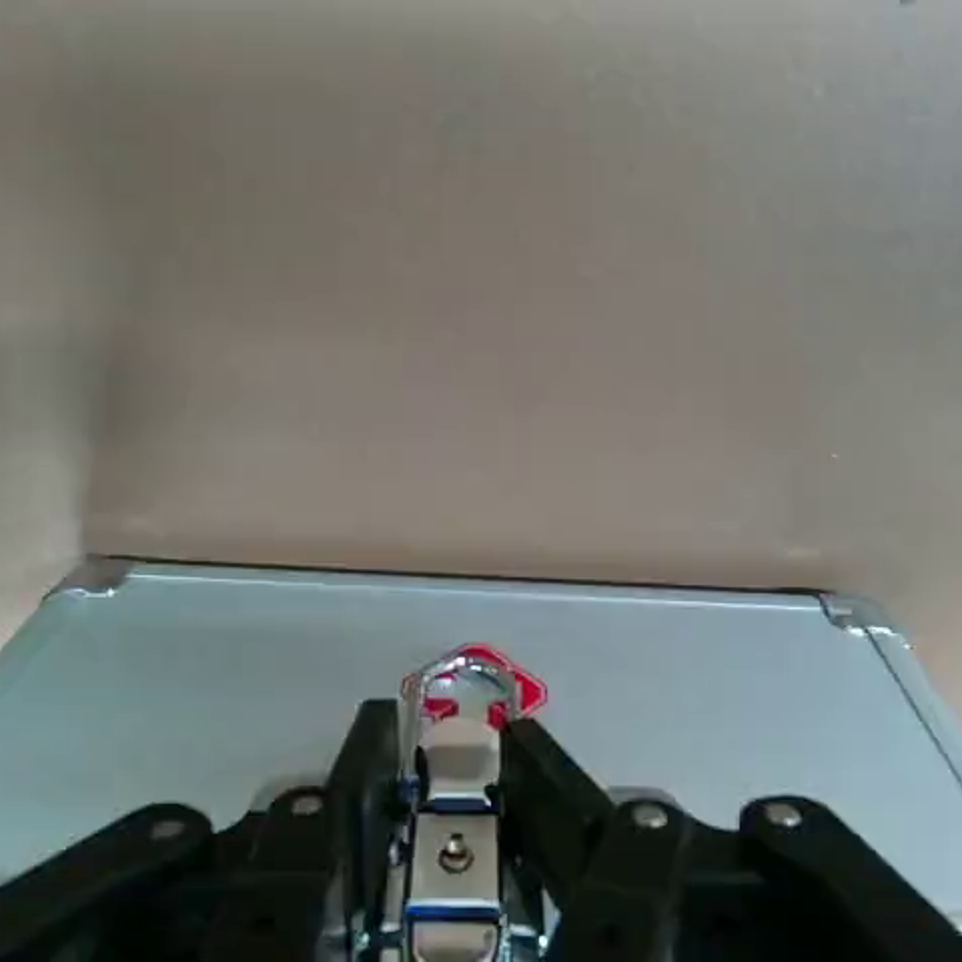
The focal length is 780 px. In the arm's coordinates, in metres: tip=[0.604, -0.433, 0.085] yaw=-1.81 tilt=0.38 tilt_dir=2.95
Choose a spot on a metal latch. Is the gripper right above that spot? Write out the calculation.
Metal latch: at (455, 852)
Where the gripper would land: (461, 744)
Offset right in the image ≈ 0.000 m
Offset up in the image ≈ -0.002 m
Image right, in the arm's axes = (cos(yaw), sin(yaw)) = (cos(-1.81), sin(-1.81)) = (-0.237, -0.972)
Image up, in the arm's axes = (-sin(yaw), cos(yaw)) = (0.972, -0.237)
Move = offset right × image right + offset up × image up = 0.000 × (-0.237, -0.972) + (-0.002) × (0.972, -0.237) = (-0.002, 0.000) m
New position = tip + move = (0.604, -0.433) + (-0.002, 0.000) = (0.602, -0.433) m
Length of the move = √((-0.002)² + 0.000²) = 0.002 m
Lined up (within 0.02 m)? 0.002 < 0.02, so yes
